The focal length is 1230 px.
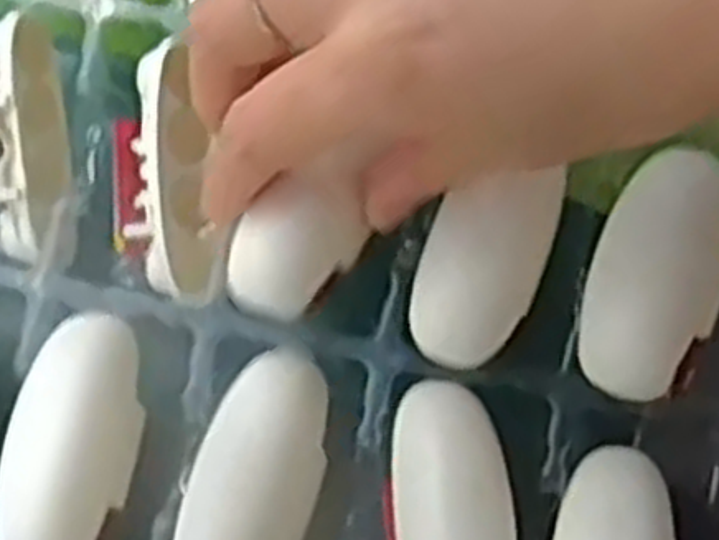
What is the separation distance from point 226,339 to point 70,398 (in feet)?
0.13

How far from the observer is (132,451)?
0.972 feet

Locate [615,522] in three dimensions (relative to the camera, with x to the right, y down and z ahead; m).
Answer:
(0.057, 0.057, 0.274)

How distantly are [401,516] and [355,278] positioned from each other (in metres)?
0.06

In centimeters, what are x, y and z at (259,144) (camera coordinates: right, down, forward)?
(-2.0, -2.5, 25.3)

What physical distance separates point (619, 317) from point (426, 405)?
49mm

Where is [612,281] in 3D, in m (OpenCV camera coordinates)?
(0.056, 0.003, 0.273)

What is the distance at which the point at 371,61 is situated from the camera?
22.5cm

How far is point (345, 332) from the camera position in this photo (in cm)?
29.4

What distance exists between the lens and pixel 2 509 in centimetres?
28.0

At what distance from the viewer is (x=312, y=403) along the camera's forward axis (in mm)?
296

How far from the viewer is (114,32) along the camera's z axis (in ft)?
1.01

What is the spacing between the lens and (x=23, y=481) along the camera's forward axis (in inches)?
11.16

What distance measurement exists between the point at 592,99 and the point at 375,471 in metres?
0.11

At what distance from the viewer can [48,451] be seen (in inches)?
11.32

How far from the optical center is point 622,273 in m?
0.27

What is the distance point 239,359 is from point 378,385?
34mm
